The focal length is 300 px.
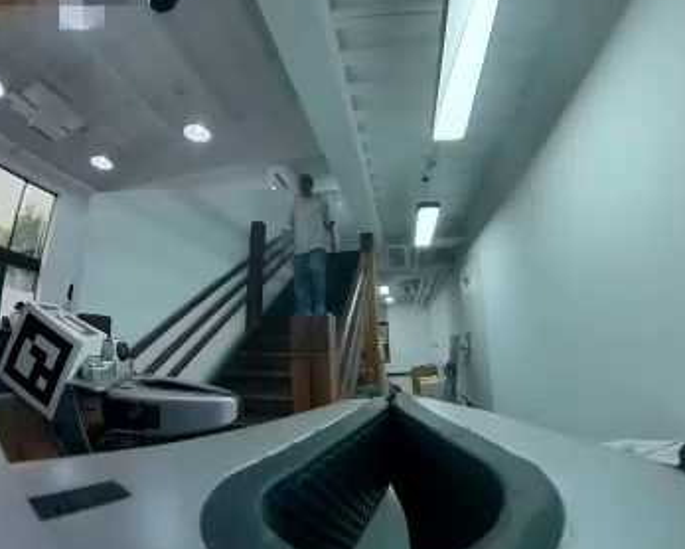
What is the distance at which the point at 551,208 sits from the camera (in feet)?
4.56

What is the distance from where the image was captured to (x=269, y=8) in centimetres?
90.7

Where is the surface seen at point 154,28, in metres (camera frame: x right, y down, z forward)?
(-1.211, -1.451, 1.371)

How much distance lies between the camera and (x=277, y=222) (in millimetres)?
4203

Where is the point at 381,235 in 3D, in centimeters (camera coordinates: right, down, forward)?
(48.1, -47.4, 362.4)

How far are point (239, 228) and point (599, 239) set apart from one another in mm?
3308

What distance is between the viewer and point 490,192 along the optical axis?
2.40m

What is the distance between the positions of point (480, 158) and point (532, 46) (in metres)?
1.13

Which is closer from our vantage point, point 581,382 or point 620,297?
point 620,297

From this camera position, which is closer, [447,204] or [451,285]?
[447,204]

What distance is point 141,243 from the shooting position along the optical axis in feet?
6.62

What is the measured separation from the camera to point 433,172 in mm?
2458

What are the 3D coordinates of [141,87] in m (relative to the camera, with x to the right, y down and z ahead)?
(-1.520, -1.310, 1.784)

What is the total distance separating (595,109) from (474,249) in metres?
2.31

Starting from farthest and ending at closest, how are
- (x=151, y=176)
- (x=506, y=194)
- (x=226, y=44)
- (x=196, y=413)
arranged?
1. (x=151, y=176)
2. (x=506, y=194)
3. (x=226, y=44)
4. (x=196, y=413)

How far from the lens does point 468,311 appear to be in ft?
11.62

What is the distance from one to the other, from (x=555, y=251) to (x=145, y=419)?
5.901ft

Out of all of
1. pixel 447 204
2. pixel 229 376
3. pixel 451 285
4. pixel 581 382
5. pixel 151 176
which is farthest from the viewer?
pixel 451 285

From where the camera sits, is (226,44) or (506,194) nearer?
(226,44)

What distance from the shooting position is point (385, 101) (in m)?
1.67

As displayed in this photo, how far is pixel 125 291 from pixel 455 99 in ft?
7.51

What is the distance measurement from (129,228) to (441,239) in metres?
3.25

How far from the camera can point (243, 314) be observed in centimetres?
331.5
